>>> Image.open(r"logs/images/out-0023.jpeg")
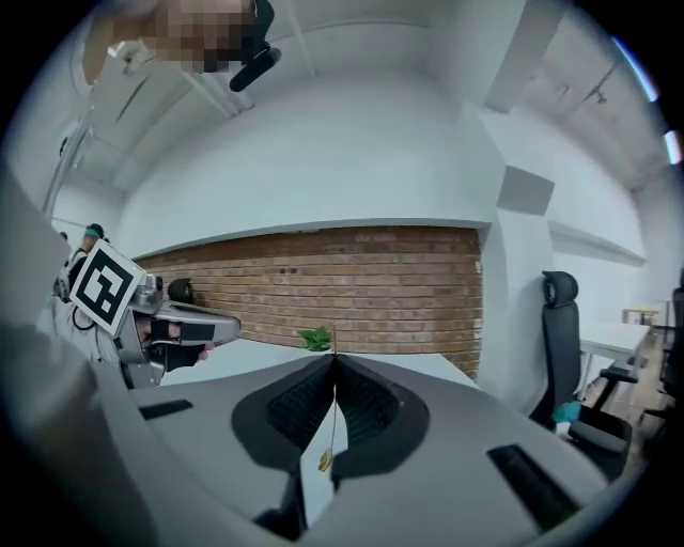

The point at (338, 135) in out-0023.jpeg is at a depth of 79.3 cm.
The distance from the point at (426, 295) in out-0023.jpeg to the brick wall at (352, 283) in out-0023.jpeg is 39.3 cm.
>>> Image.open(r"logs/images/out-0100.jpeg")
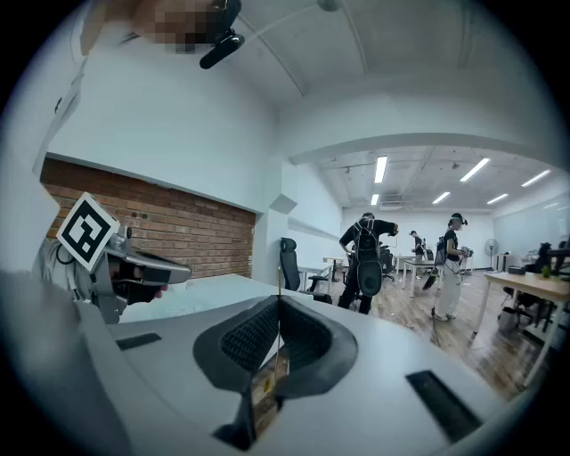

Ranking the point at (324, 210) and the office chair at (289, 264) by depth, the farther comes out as the point at (324, 210).
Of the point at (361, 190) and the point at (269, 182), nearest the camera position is the point at (269, 182).
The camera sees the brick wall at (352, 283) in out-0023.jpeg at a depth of 84.1 cm.
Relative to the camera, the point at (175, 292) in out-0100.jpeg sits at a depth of 61.7 cm.
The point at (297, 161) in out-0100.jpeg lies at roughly 160.8 cm from the camera.
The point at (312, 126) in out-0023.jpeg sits 83.2 cm from the camera.
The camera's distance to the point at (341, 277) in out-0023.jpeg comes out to 85.4 cm.
